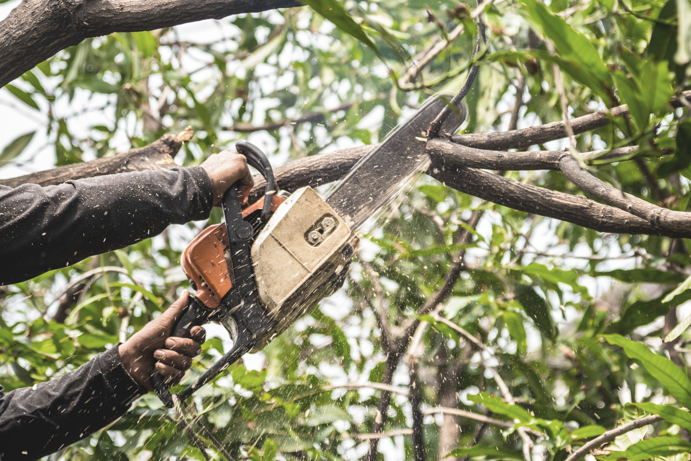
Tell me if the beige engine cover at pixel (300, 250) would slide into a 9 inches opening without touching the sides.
yes
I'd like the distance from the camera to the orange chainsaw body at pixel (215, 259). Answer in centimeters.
93.7 centimeters.
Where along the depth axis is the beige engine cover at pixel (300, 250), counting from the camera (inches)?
About 36.7 inches.
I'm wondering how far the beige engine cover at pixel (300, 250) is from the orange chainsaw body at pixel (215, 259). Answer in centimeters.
Around 13.7 centimeters.
